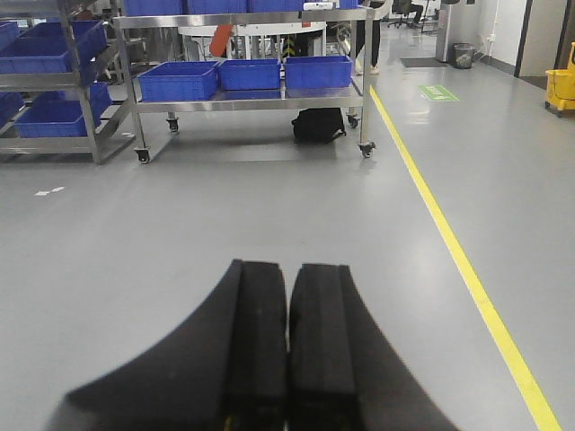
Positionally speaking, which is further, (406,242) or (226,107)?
(226,107)

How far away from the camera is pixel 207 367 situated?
7.7cm

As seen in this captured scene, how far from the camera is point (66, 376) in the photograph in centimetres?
130.0

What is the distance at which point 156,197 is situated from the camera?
2.353 metres

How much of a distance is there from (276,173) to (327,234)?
747mm

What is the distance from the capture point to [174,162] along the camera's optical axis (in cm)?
280.0

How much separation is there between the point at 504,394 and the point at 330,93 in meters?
2.036

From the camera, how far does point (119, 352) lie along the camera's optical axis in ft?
4.495

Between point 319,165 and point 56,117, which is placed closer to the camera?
point 319,165

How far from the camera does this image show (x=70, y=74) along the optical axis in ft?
8.642

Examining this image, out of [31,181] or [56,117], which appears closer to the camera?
[31,181]

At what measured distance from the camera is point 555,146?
9.470 feet

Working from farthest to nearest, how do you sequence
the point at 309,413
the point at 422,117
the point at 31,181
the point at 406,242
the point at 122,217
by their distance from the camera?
1. the point at 422,117
2. the point at 31,181
3. the point at 122,217
4. the point at 406,242
5. the point at 309,413

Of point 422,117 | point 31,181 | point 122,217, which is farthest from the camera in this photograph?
point 422,117

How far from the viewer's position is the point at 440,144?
2.984m

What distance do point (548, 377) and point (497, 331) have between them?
19.0cm

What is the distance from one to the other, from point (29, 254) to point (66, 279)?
30.7cm

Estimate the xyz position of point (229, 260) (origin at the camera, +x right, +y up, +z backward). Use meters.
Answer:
(-0.194, -0.258, -1.779)

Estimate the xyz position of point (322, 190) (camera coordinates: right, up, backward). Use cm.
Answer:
(23.5, 3.0, -235.7)

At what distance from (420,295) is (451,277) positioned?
17.9 centimetres

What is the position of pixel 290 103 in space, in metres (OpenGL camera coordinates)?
(0.077, 0.561, -2.681)

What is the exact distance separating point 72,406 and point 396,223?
2.030 metres

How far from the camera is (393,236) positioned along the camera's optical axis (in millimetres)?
1908
